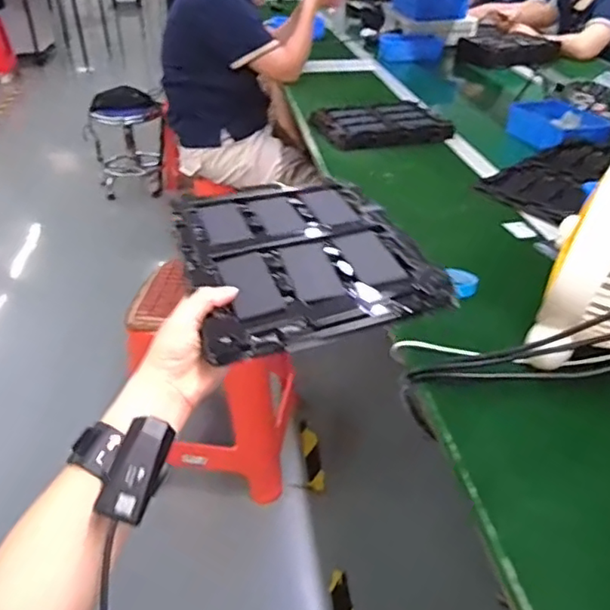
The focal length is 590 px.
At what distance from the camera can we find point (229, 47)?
1743 millimetres

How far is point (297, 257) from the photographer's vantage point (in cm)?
56.7

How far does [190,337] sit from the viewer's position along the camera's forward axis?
49.1 cm

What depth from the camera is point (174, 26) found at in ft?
5.842

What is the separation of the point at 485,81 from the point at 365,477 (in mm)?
1657

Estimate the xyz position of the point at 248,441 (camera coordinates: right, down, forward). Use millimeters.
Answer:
(-137, 327, 1415)

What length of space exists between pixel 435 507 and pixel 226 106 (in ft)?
4.367

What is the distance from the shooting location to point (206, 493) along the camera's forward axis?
140.0cm

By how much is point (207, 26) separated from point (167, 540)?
1399 mm

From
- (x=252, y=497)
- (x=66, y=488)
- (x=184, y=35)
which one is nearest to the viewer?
(x=66, y=488)

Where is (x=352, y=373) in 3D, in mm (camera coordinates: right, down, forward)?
(136, 195, 1678)

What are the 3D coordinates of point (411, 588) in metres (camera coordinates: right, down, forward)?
(0.211, 0.560, 1.165)

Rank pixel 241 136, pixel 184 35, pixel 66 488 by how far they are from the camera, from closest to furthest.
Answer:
pixel 66 488, pixel 184 35, pixel 241 136

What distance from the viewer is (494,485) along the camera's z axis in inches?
21.95

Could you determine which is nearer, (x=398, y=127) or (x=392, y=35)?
(x=398, y=127)

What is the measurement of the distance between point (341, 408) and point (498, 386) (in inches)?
40.40

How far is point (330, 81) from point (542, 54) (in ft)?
2.790

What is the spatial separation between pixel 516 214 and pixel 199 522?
976 mm

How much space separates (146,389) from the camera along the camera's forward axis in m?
0.477

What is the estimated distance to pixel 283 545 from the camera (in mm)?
1381

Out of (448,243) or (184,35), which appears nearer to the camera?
(448,243)

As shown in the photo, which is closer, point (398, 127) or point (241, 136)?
point (398, 127)

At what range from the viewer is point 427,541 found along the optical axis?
1.187m
